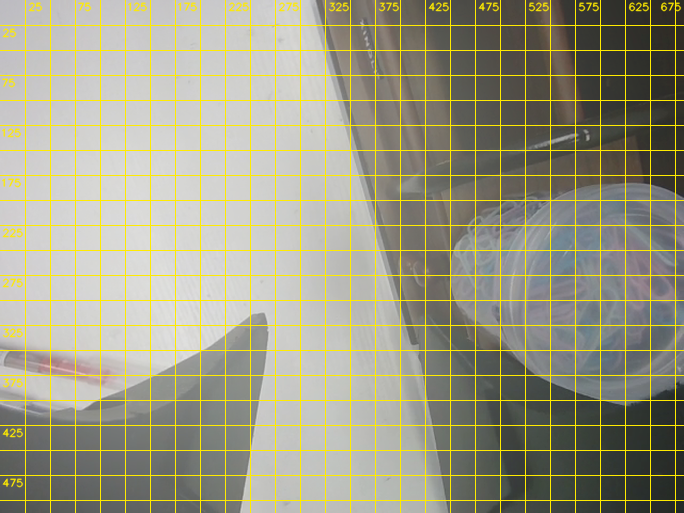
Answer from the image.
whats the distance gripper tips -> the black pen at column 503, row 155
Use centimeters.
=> 7.9 cm
